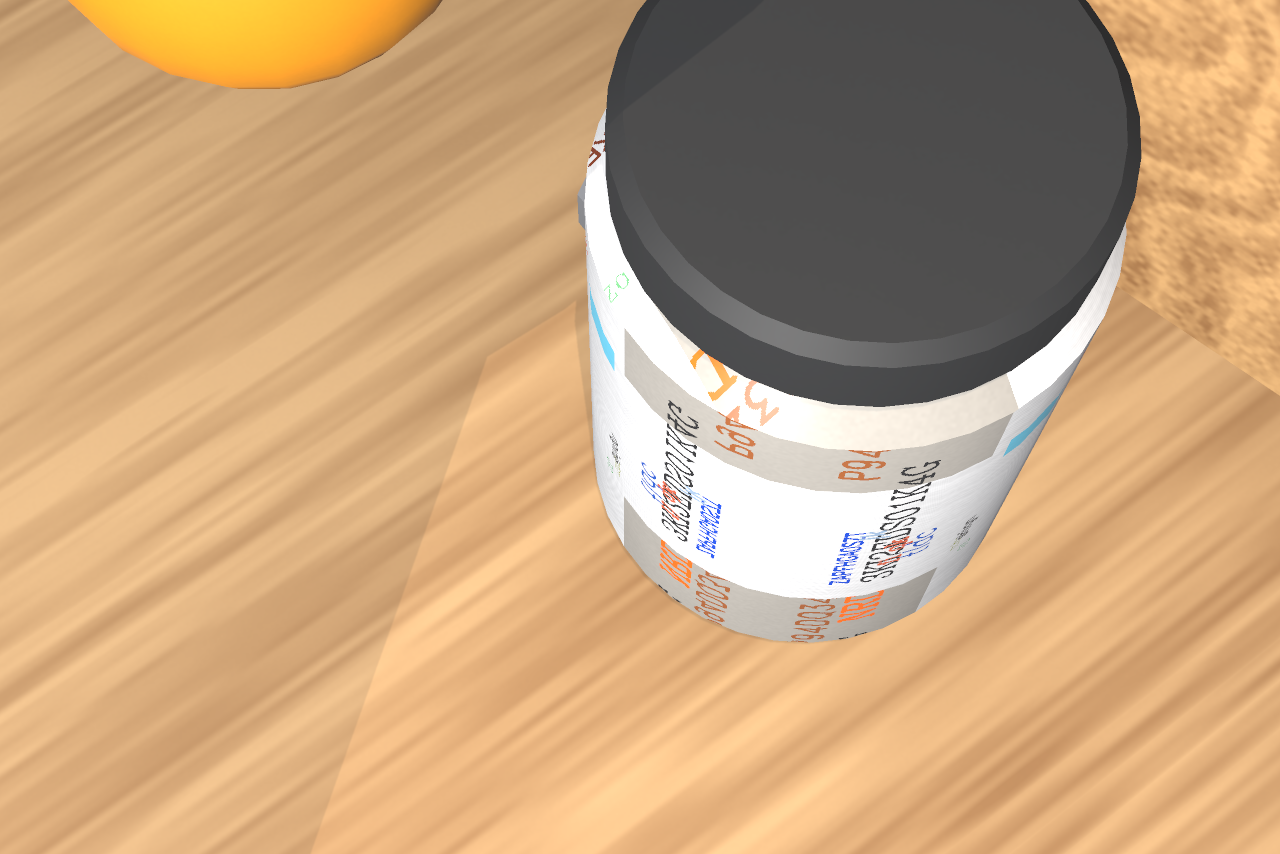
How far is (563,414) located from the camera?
1.054 ft

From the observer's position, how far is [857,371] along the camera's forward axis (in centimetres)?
21.0

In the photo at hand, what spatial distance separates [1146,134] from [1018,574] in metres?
0.071

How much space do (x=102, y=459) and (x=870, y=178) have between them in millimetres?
155

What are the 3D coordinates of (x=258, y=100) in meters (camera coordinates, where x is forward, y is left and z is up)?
(0.343, 0.067, 0.057)

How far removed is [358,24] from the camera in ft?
1.006

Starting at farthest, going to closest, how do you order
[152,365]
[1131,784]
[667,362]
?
[152,365]
[1131,784]
[667,362]

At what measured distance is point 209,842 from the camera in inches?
11.62

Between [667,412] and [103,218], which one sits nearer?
[667,412]

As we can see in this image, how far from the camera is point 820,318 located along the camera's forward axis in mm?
209

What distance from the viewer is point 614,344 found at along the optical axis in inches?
9.48

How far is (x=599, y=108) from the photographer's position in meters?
0.343

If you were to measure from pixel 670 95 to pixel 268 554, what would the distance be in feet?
0.413

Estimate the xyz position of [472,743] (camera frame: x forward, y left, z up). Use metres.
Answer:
(0.301, 0.026, -0.049)

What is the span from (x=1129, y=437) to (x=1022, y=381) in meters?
0.101

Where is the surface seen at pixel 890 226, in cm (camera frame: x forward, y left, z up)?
(21.3, -2.7, 2.2)

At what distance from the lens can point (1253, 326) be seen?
31.3cm

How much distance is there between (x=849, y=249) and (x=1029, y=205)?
0.068 ft

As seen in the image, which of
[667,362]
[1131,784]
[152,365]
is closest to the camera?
[667,362]

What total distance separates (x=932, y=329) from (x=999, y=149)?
23 mm

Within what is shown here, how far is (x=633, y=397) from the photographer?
24.6 centimetres

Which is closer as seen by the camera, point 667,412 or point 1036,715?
point 667,412

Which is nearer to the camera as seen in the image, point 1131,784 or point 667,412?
point 667,412
